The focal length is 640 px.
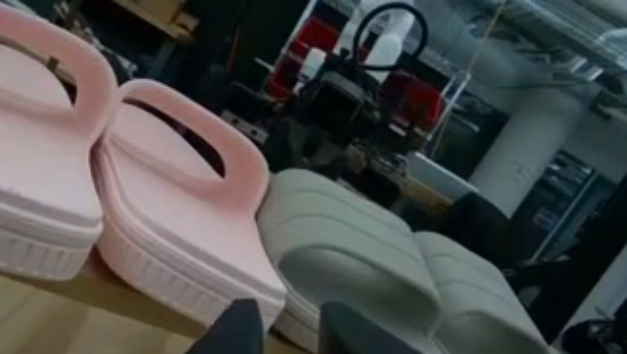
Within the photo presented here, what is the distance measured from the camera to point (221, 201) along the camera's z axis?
0.332 m

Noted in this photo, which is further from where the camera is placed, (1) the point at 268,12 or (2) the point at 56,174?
(1) the point at 268,12

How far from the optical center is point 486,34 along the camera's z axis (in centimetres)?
480.9

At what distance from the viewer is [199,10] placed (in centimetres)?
485.5

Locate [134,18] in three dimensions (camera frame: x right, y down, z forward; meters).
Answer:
(-1.360, -1.196, 4.793)

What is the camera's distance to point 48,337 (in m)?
0.450

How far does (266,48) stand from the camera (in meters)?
4.826

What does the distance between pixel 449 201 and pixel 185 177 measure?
7.658ft

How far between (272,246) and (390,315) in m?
0.068

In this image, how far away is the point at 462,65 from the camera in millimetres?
4829

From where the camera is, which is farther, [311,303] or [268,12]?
[268,12]

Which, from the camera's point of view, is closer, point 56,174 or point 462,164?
point 56,174

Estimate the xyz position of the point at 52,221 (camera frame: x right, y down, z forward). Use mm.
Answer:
(-93, 15, 217)

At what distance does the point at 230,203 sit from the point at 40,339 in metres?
0.216

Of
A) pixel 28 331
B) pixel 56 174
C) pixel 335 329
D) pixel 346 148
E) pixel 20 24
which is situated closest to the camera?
pixel 335 329

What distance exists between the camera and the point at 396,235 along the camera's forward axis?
37.3 centimetres

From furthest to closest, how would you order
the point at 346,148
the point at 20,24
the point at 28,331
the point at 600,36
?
the point at 600,36 → the point at 346,148 → the point at 28,331 → the point at 20,24

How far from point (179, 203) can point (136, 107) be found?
0.080 metres

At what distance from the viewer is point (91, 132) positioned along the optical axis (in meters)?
0.298

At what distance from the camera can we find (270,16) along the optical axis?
4830mm

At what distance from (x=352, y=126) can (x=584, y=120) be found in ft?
15.250

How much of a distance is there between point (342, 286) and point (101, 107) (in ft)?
0.480

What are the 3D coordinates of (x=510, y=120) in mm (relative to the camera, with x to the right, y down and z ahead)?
(1403, -395, 4871)
